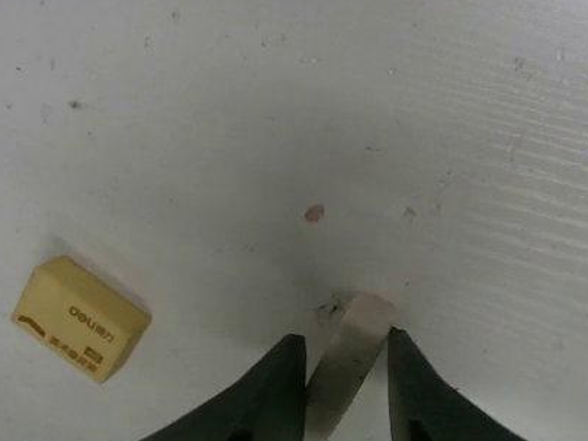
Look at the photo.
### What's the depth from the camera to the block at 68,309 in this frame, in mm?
roughly 158 mm

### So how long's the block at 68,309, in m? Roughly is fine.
roughly 0.03 m

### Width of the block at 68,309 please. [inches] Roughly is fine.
roughly 1 in

